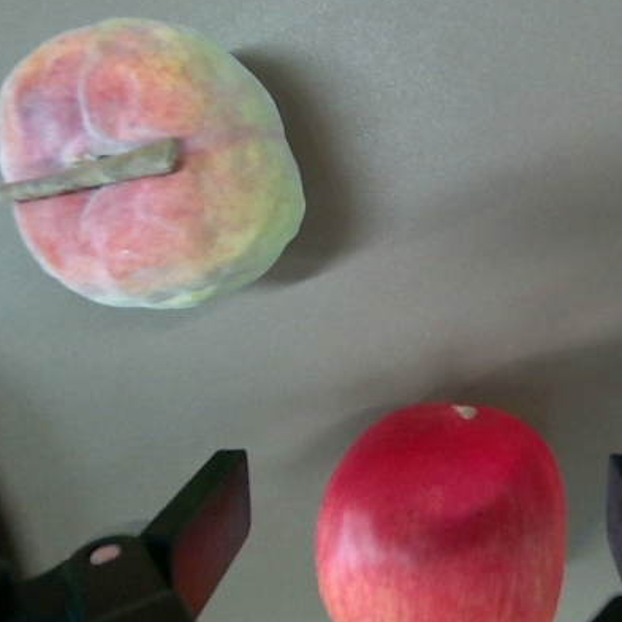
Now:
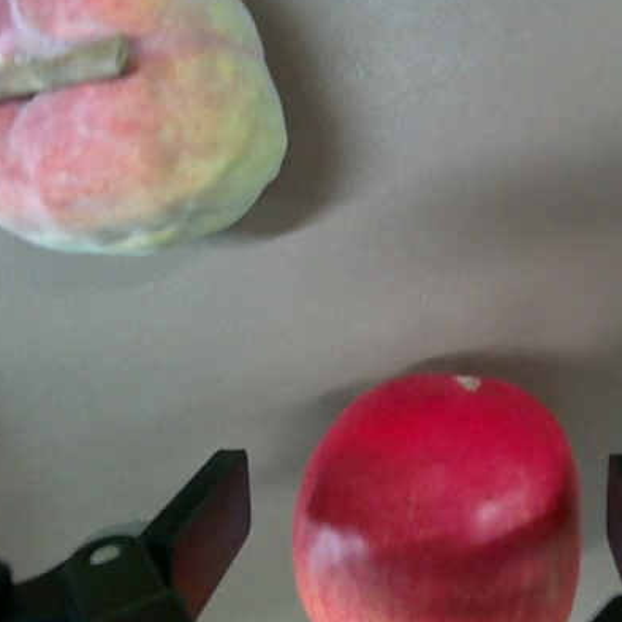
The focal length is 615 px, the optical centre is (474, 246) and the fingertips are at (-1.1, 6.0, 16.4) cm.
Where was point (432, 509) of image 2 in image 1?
[432, 524]
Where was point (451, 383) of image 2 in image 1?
[450, 413]
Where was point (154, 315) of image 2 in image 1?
[191, 353]
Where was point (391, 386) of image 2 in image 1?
[399, 416]
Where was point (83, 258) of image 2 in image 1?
[136, 311]
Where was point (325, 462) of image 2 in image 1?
[342, 484]
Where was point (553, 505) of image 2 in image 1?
[536, 519]
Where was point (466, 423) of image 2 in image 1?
[462, 449]
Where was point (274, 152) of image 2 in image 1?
[294, 217]
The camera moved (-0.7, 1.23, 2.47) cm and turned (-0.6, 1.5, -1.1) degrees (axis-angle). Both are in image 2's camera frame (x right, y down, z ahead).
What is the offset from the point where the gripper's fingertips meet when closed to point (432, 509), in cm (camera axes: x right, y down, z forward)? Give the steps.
Match in image 1: (432, 524)
Lens distortion: small
Corrected for the turn = (432, 524) rotated by (0.6, -1.5, 1.1) degrees = (411, 516)
Disparity in x = 411 - 432 = -21 px
Pixels from centre = 411 - 474 = -63 px
Depth = (focal length * move right - pixels from centre * move ahead) / disparity = (615 * (-0.7) - (-63) * 2.47) / (-21) = (-430.5 - (-155.61)) / (-21) = -274.89 / (-21) = 13.1 cm
Right of the camera = (x - centre x) * depth / focal length = (432 - 474) * 13.1 / 615 = -0.9 cm
Down from the camera = (y - centre y) * depth / focal length = (509 - 246) * 13.1 / 615 = 5.6 cm
From the fingertips = (right, down, depth) - fingertips = (-0.9, 5.6, 13.1) - (-1.1, 6.0, 16.4) = (0.2, -0.4, -3.3) cm
Between the fingers? maybe
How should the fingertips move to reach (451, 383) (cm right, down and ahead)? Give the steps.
Match in image 1: (450, 413)
Lens distortion: small
Corrected for the turn = (450, 413) rotated by (0.6, -1.5, 1.1) degrees = (431, 406)
Disparity in y = 406 - 383 = 23 px
Pixels from centre = 406 - 246 = 160 px
Depth = (focal length * move down - pixels from centre * move ahead) / disparity = (615 * 1.23 - 160 * 2.47) / 23 = (756.45 - 395.2) / 23 = 361.25 / 23 = 15.7 cm
Right of the camera = (x - centre x) * depth / focal length = (451 - 474) * 15.7 / 615 = -0.6 cm
Down from the camera = (y - centre y) * depth / focal length = (383 - 246) * 15.7 / 615 = 3.5 cm
From the fingertips = (right, down, depth) - fingertips = (-0.6, 3.5, 15.7) - (-1.1, 6.0, 16.4) = (0.5, -2.5, -0.7) cm
Between the fingers? no
